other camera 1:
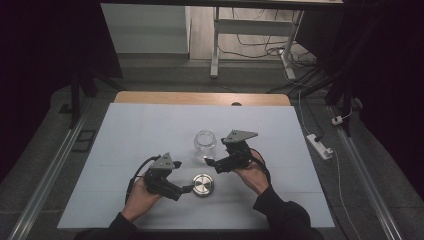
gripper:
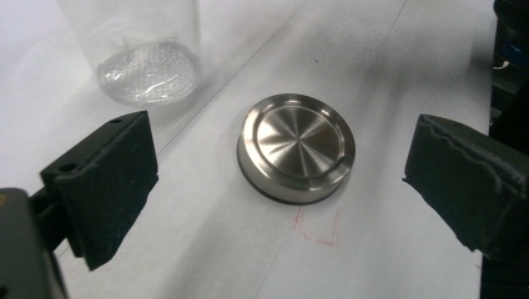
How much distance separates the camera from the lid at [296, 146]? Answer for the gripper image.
16.0 centimetres
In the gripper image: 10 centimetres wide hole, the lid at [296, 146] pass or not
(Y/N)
Y
